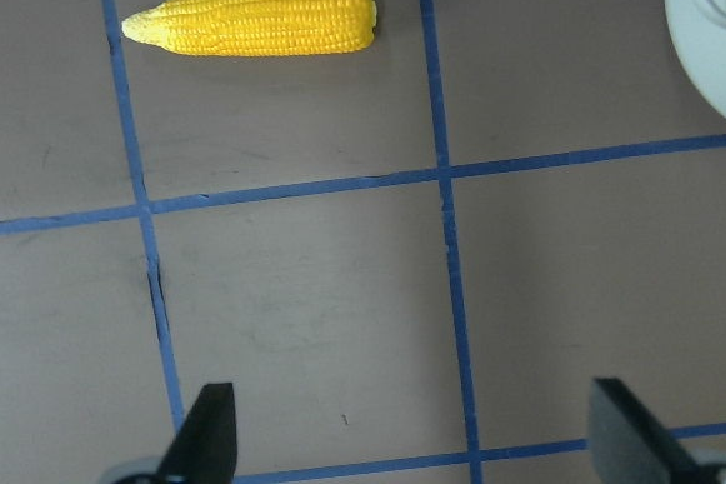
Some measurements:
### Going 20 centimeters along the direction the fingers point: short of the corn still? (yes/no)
Yes

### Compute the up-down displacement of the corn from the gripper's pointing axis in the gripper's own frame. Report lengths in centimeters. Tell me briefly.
14.7 centimeters up.

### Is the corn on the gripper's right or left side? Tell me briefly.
Going by the photo, left.

